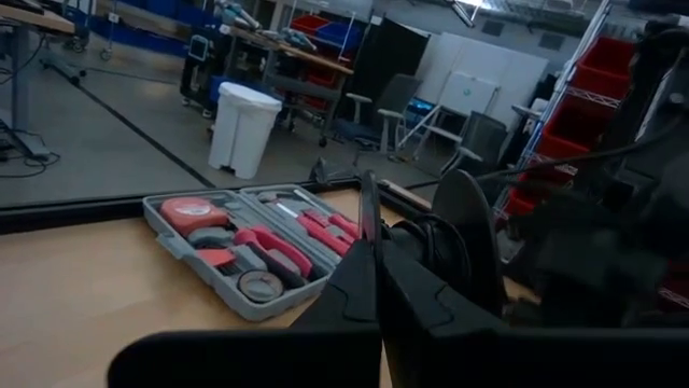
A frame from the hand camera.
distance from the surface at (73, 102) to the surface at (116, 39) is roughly 215 cm
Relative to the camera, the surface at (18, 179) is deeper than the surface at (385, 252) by 160 cm.
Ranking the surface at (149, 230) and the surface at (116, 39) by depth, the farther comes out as the surface at (116, 39).
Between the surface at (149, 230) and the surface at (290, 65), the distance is 370 cm.
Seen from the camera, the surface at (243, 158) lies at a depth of 260 cm.
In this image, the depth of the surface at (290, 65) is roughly 375 cm.
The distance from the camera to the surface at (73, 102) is 288 cm.
